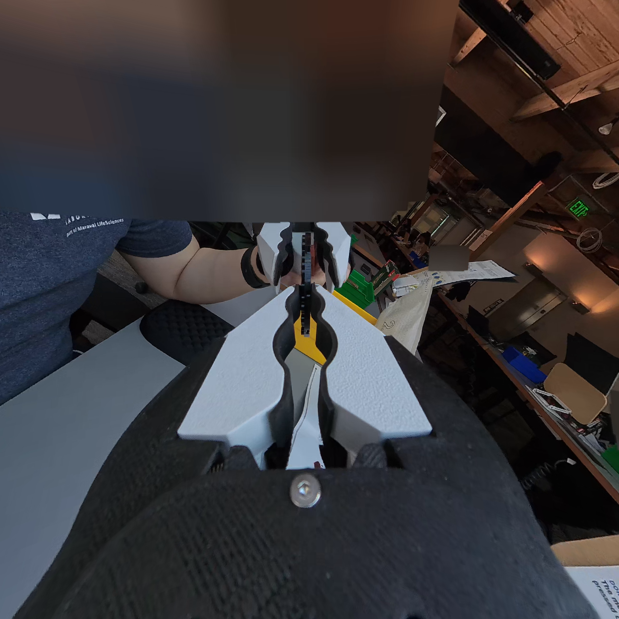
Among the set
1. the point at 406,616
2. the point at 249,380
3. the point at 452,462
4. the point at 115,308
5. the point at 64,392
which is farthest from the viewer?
the point at 115,308

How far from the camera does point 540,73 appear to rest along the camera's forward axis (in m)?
2.739

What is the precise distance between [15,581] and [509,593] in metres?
0.324

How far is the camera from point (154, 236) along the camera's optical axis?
14.81 inches

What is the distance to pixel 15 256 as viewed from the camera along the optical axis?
8.93 inches

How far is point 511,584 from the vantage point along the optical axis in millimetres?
39

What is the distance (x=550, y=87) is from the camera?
134.38 inches

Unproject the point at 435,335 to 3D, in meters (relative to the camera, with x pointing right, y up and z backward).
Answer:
(1.616, -0.334, -3.342)

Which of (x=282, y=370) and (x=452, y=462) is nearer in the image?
(x=452, y=462)

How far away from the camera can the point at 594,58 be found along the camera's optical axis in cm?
275.9

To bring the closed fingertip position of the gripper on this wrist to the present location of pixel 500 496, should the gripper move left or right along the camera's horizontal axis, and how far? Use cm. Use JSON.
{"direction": "right", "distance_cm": 4.0}

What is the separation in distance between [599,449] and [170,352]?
94.47 inches

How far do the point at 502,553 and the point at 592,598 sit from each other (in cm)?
43.2

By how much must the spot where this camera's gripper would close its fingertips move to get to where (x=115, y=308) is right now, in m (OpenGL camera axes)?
(-0.372, -0.011, -0.348)

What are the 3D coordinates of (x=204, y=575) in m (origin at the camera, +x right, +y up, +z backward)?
(-0.016, -0.041, -0.040)

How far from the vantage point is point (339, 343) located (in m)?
0.093

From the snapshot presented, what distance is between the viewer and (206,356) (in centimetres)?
8.7

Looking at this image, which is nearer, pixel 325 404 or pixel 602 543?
pixel 325 404

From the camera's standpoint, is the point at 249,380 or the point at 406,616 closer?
the point at 406,616

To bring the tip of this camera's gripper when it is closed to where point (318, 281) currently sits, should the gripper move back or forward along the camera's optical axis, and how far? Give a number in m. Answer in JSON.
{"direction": "forward", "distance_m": 0.110}

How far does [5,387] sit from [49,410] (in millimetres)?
44

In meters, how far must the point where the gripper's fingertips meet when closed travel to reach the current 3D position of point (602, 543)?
0.462

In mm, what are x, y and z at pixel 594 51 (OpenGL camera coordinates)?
(2950, 2680, -2693)

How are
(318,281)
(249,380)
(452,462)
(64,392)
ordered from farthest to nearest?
(64,392), (318,281), (249,380), (452,462)

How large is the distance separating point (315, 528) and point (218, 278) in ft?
1.350

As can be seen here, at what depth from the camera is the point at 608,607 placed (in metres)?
0.260

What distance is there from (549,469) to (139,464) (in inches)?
78.85
